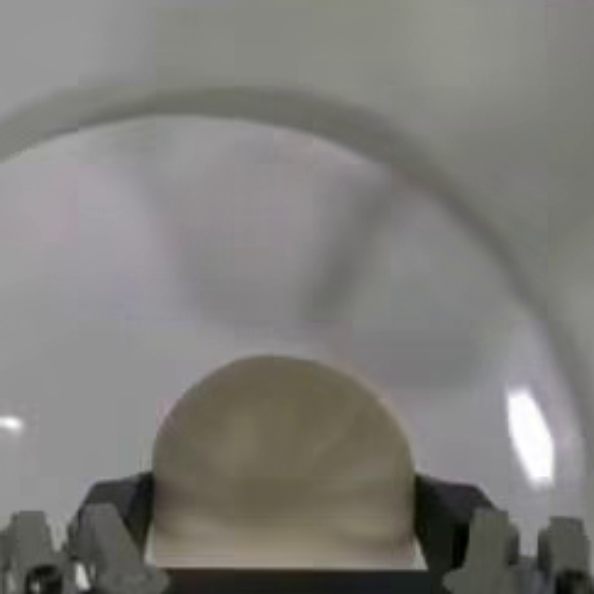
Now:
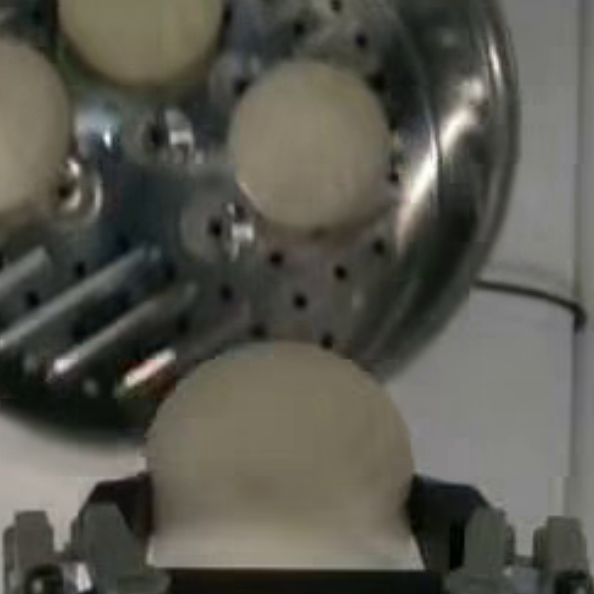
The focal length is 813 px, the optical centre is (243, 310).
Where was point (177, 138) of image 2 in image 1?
out of view
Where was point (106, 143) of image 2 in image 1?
out of view
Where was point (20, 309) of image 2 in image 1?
out of view
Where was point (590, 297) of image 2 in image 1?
out of view
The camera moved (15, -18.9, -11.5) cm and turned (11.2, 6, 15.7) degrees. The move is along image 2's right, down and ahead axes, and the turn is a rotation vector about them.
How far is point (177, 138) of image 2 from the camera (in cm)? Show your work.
Same point in image 1: out of view, so can't triangulate
Depth: about 39.2 cm
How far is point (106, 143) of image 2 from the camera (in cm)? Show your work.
Same point in image 1: out of view, so can't triangulate
Depth: about 38.5 cm
